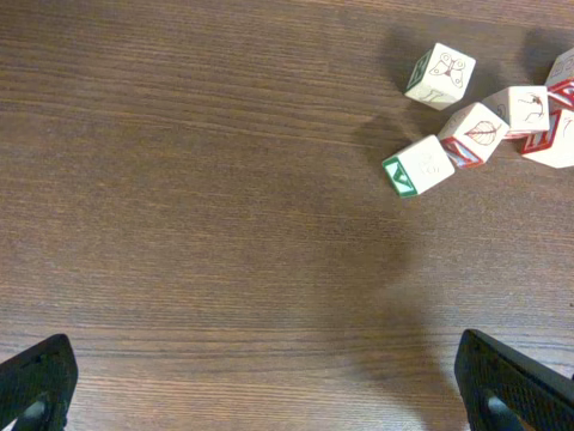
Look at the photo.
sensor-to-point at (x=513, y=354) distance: 83 mm
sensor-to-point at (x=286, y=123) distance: 282 mm
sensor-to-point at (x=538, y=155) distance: 292 mm
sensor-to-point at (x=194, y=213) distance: 271 mm
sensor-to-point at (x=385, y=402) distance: 284 mm
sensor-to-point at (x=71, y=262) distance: 259 mm
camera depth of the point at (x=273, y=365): 274 mm
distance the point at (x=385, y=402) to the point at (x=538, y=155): 213 mm
